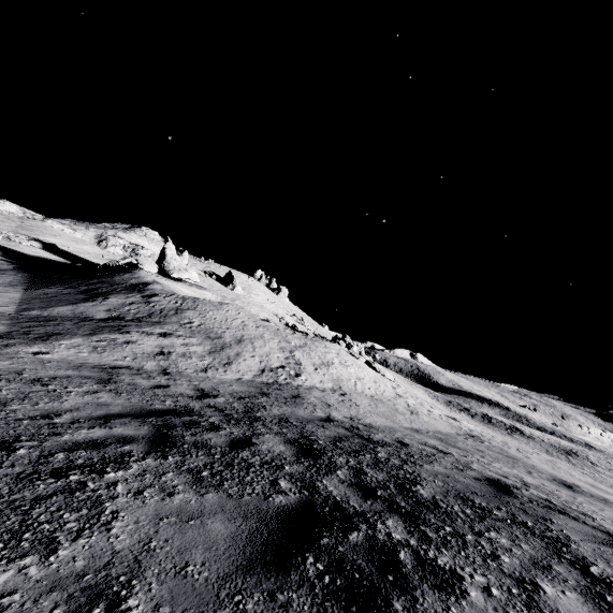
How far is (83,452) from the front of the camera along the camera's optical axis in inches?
151

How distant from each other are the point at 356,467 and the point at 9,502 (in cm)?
385

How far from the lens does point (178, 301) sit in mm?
19115

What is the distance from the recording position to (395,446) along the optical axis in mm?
6983

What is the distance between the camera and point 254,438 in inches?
219

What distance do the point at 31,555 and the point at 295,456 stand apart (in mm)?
3287

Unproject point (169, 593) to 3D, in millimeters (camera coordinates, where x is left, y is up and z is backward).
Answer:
(781, -1641, -1953)

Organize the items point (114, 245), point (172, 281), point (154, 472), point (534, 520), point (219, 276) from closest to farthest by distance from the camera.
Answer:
1. point (154, 472)
2. point (534, 520)
3. point (172, 281)
4. point (114, 245)
5. point (219, 276)

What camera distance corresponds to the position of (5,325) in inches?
425

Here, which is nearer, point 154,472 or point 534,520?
point 154,472

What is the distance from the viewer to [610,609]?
250 cm

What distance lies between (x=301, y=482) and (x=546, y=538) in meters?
2.72

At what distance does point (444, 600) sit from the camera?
2.26m

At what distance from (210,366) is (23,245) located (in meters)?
29.2

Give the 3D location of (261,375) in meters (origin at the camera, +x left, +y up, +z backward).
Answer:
(1.69, -2.64, -13.05)

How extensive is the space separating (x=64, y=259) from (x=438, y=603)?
37.7 metres

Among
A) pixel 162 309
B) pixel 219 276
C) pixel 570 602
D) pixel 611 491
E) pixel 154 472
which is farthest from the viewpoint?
pixel 219 276

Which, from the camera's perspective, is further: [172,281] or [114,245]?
[114,245]

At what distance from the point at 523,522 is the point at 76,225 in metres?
52.8

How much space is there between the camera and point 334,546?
2709 millimetres

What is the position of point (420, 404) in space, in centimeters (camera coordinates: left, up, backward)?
(-642, -554, -1896)

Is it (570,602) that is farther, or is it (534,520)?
(534,520)

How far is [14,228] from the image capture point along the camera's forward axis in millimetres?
34939
